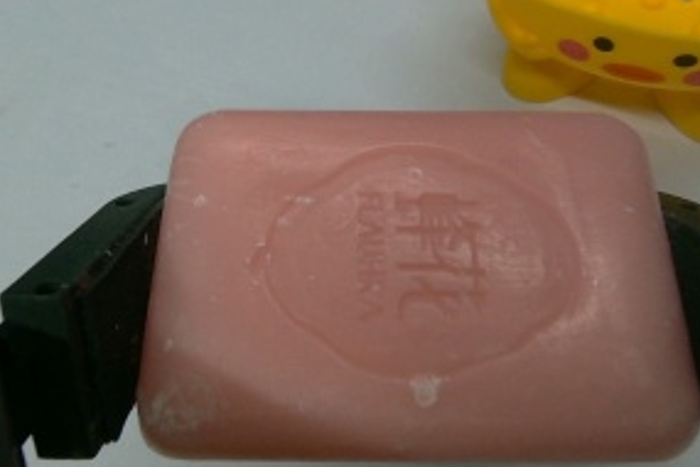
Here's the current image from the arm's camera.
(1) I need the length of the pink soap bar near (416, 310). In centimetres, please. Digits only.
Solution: 7.4
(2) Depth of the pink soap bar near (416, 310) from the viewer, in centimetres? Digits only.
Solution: 7.2
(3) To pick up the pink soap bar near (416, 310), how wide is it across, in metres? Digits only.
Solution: 0.049
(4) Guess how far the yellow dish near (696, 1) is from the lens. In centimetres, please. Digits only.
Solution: 17.2
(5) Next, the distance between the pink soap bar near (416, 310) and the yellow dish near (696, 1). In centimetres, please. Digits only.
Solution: 16.3
